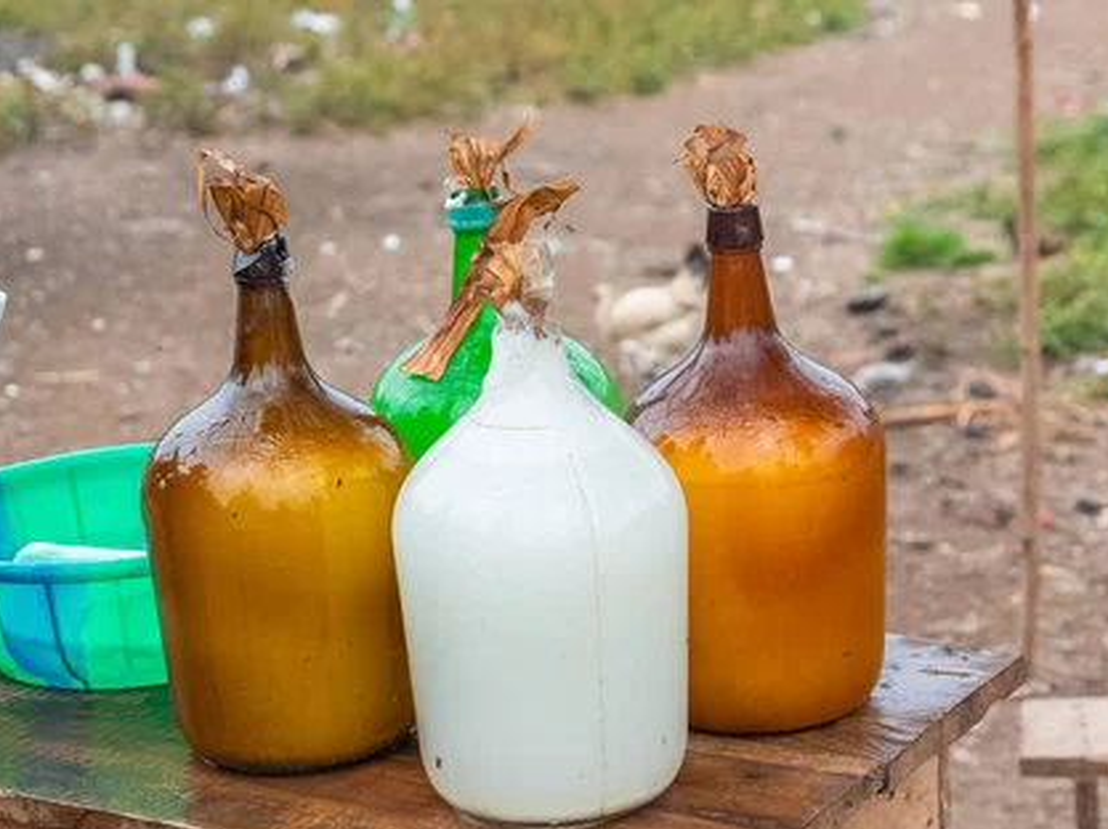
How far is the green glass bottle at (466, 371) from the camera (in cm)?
188.7
